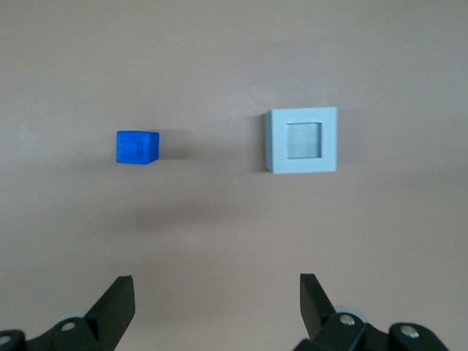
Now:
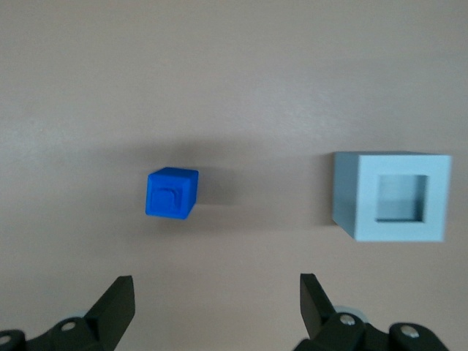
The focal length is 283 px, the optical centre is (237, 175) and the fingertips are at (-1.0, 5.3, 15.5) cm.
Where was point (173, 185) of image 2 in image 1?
[136, 138]
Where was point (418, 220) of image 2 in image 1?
[318, 156]
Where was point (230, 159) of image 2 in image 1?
[184, 122]
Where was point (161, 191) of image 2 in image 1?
[127, 142]
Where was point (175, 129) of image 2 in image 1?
[139, 99]
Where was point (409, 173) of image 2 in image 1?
[308, 122]
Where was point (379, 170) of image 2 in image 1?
[286, 120]
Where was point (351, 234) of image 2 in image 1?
[271, 170]
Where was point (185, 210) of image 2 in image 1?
[146, 158]
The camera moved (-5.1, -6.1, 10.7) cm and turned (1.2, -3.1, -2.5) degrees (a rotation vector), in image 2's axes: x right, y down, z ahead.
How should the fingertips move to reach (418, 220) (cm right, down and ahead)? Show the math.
Match in image 1: (318, 156)
Lens distortion: small
Without the rotation = (318, 156) rotated by (-1.2, 3.1, 2.5) degrees = (335, 166)
Disparity in x = 335 - 418 = -83 px
Pixels from centre = 335 - 237 = 98 px
Depth = (focal length * move right - pixels from centre * move ahead) / disparity = (283 * (-5.1) - 98 * 10.7) / (-83) = (-1443.3 - 1048.6) / (-83) = -2491.9 / (-83) = 30.0 cm
Right of the camera ~ 19.5 cm
Down from the camera ~ 4.8 cm
Offset = (right, down, depth) - fingertips = (19.5, 4.8, 30.0) - (-1.0, 5.3, 15.5) = (20.5, -0.5, 14.5) cm
If I closed now, would that point be between the fingertips? no
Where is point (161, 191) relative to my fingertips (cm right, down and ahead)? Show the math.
Match in image 1: (127, 142)
Lens distortion: small
Without the rotation = (127, 142) rotated by (-1.2, 3.1, 2.5) degrees = (146, 144)
Disparity in y = 144 - 191 = -47 px
Pixels from centre = 144 - 175 = -31 px
Depth = (focal length * move down - pixels from centre * move ahead) / disparity = (283 * (-6.1) - (-31) * 10.7) / (-47) = (-1726.3 - (-331.7)) / (-47) = -1394.6 / (-47) = 29.7 cm
Right of the camera = (x - centre x) * depth / focal length = (161 - 237) * 29.7 / 283 = -8.0 cm
Down from the camera = (y - centre y) * depth / focal length = (191 - 175) * 29.7 / 283 = 1.7 cm
Offset = (right, down, depth) - fingertips = (-8.0, 1.7, 29.7) - (-1.0, 5.3, 15.5) = (-7.0, -3.6, 14.2) cm
If I closed now, would that point be between the fingertips? no
